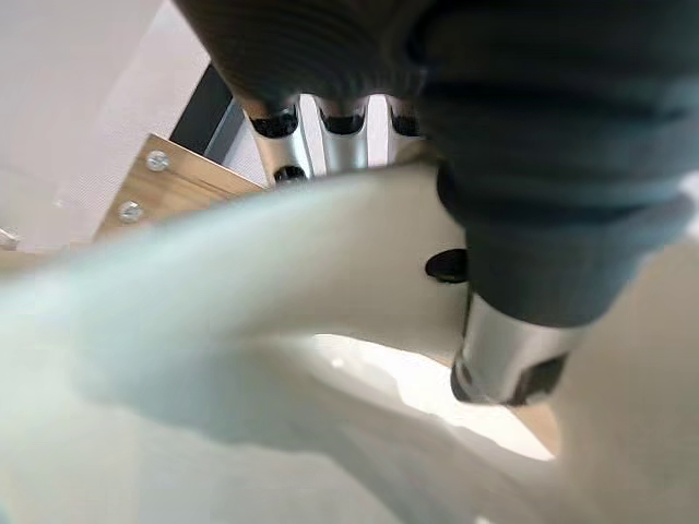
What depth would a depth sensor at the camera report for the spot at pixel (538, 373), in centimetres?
7 cm or so.
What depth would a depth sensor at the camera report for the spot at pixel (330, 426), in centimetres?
11 cm or so.
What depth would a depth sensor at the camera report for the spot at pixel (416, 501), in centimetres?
10 cm or so.
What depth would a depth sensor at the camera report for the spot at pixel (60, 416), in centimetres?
8 cm or so.
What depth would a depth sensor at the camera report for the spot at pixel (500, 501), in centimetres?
12 cm or so.
